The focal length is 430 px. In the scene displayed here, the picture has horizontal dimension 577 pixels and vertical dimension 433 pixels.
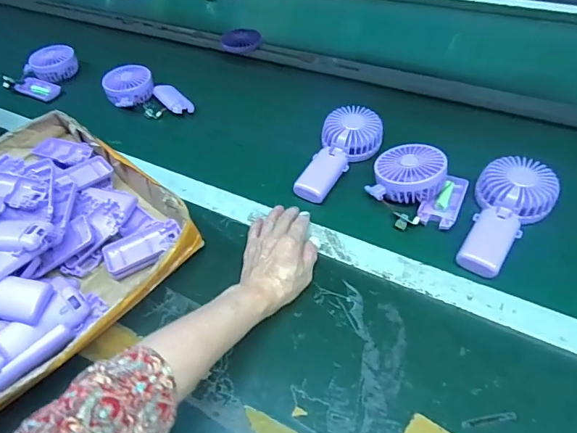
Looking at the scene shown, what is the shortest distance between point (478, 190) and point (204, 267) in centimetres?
37.2

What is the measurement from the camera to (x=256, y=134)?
77.4 cm

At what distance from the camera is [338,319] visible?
1.572ft

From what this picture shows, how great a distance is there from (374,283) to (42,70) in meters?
0.795

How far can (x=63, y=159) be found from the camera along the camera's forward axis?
2.001ft

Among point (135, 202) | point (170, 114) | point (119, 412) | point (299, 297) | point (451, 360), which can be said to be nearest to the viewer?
point (119, 412)

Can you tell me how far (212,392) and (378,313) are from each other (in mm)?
198

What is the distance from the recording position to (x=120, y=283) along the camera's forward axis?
0.506 metres

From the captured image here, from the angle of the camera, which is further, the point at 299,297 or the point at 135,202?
the point at 135,202

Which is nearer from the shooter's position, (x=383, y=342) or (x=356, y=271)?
(x=383, y=342)

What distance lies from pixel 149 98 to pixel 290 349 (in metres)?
0.553

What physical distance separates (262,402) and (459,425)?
0.594ft

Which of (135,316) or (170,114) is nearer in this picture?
(135,316)

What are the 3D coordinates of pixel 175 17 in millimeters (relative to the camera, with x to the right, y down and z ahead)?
(-329, -574, 1195)

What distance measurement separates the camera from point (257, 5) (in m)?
1.202

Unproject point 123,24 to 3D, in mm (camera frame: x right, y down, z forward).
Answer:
(-406, -470, 1004)

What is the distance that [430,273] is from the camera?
0.515 meters

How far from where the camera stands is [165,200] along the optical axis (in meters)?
0.519

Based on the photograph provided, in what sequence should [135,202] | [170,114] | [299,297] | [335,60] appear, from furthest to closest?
[335,60]
[170,114]
[135,202]
[299,297]

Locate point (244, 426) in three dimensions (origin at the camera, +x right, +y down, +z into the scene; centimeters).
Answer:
(-4.3, 19.8, 39.9)

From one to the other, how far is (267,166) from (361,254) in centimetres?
30.6

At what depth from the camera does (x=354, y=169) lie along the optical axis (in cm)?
63.5

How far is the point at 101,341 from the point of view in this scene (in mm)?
448
